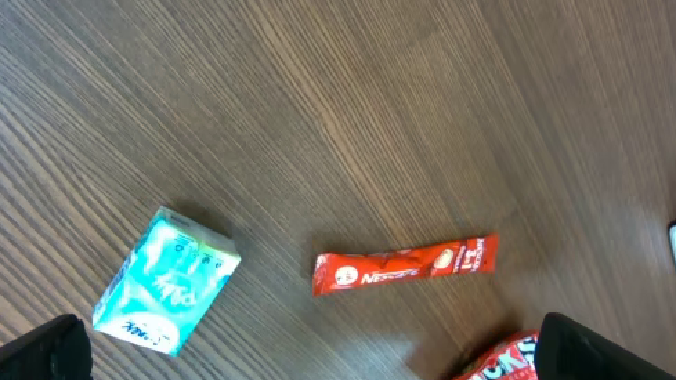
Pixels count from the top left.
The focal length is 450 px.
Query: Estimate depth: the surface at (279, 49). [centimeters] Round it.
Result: It's 25 cm away.
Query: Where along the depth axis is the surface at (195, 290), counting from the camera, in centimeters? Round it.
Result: About 25 cm from the camera.
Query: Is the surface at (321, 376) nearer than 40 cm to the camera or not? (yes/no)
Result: yes
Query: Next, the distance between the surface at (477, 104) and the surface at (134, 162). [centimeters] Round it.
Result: roughly 23 cm
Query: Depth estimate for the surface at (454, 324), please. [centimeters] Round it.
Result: Depth: 38 cm.
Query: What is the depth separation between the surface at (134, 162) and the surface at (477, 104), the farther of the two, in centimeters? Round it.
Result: Approximately 8 cm.
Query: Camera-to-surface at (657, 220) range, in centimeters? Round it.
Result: 44 cm from the camera.
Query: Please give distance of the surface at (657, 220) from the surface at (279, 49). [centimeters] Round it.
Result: Around 40 cm.
